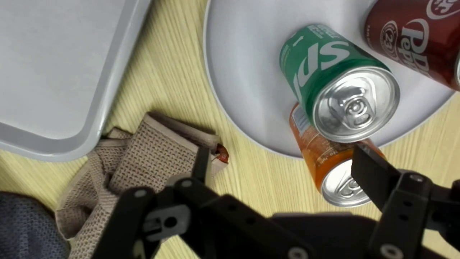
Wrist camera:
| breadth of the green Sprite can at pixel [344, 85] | 52 mm |
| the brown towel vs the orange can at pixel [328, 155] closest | The orange can |
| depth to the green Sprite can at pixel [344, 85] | 155 mm |
